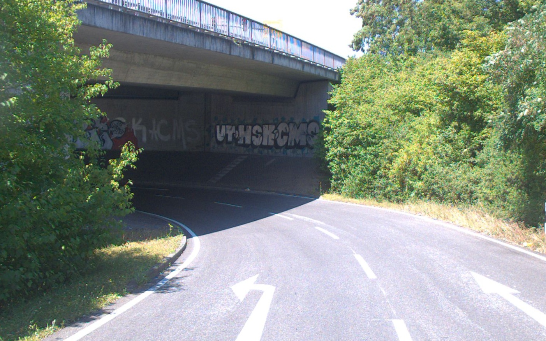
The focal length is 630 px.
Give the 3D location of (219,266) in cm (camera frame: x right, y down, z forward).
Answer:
(-100, 171, 1175)

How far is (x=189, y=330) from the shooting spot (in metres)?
6.70

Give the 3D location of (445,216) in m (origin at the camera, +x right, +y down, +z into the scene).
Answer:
(5.53, 1.40, 19.85)

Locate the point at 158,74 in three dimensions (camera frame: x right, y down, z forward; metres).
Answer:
(-4.20, -3.34, 23.43)

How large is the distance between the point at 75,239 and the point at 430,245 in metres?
7.60

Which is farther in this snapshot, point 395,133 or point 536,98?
point 395,133

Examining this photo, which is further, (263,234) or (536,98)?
(263,234)

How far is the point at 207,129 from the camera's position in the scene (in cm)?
4559

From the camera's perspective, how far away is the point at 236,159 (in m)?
41.3

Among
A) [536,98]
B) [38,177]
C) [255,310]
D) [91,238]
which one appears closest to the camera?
[255,310]

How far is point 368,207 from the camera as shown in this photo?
82.8ft

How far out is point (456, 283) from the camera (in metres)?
9.60

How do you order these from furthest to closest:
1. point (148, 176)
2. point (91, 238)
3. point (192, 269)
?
point (148, 176), point (192, 269), point (91, 238)

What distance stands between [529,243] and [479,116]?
34.0 ft

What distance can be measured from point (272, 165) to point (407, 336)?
105 ft

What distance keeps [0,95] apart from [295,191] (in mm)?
24586

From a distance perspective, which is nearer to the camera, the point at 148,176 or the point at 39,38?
the point at 39,38

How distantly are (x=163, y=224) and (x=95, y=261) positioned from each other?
35.9ft

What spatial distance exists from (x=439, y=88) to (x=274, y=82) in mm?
12554

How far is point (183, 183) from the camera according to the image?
1573 inches

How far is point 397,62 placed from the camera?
138 feet

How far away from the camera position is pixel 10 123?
9.13 metres

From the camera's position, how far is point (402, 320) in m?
7.06
